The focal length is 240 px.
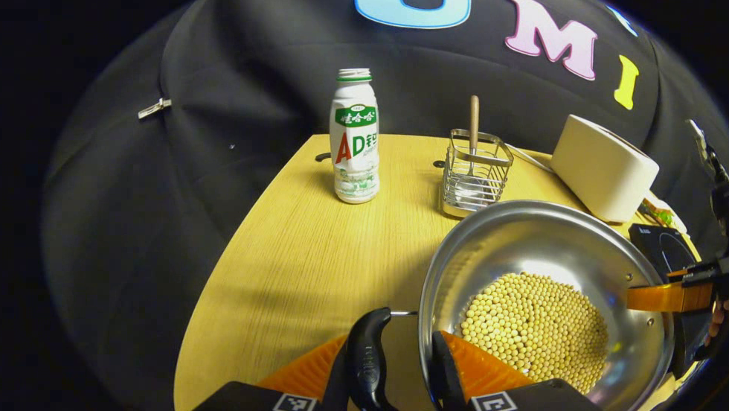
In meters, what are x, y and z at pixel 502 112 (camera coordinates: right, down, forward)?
(0.377, -0.319, 0.551)

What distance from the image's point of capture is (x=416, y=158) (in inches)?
17.19

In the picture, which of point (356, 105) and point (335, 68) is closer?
point (356, 105)

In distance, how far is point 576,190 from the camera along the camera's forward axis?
33.0 cm

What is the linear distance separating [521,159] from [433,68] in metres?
0.337

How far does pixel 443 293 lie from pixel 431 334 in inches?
2.08

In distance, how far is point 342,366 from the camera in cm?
9.0

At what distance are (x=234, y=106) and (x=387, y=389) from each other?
0.691 m

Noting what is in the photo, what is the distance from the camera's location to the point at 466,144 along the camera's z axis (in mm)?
323

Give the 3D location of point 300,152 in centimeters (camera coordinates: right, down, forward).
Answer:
(-13.5, -12.8, 47.6)

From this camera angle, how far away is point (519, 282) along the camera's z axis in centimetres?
18.6

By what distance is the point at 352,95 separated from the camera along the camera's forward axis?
234 mm

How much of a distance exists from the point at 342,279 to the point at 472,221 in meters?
0.133

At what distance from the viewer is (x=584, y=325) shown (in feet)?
0.424

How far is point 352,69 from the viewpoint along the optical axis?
226mm

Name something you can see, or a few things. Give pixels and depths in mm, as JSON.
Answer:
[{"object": "bean-filled pot", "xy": [543, 304], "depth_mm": 161}, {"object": "bench", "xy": [291, 259], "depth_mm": 238}]

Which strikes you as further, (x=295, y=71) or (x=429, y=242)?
(x=295, y=71)

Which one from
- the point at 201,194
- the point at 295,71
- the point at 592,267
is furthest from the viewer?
the point at 201,194
